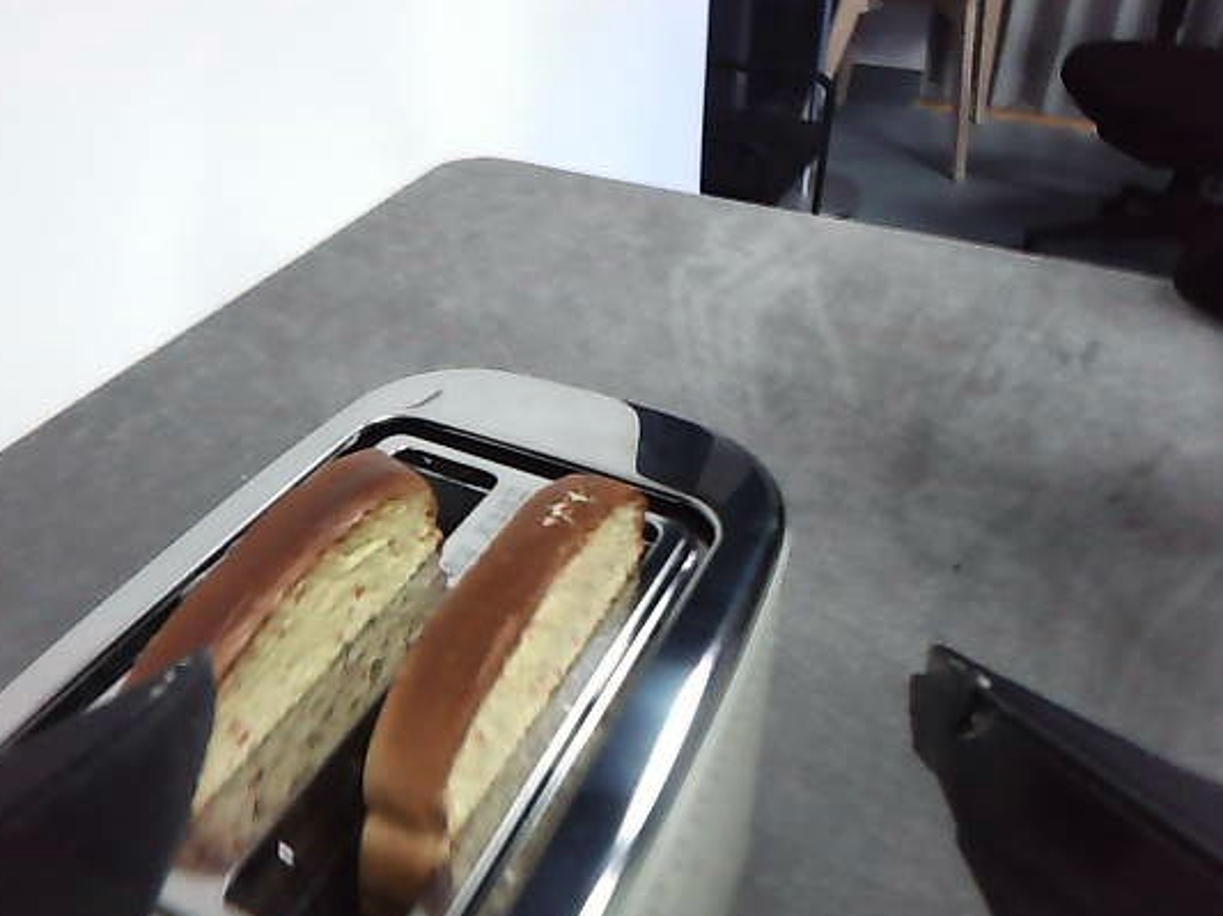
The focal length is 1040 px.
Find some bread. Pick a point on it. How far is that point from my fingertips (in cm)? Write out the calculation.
Where the fingertips would meet: at (569, 684), depth ≈ 13.3 cm
Bread: at (310, 609), depth ≈ 24.2 cm
Ahead = object depth - fingertip depth = 24.2 - 13.3 = 10.9 cm
Right of the fingertips ≈ -6.0 cm
Down from the fingertips ≈ 0.5 cm
Total distance = √(ahead² + right² + down²) = √(10.9² + (-6.0)² + 0.5²) = 12.5 cm
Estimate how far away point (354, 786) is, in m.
0.236
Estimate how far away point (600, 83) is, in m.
1.222
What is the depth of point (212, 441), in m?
0.633
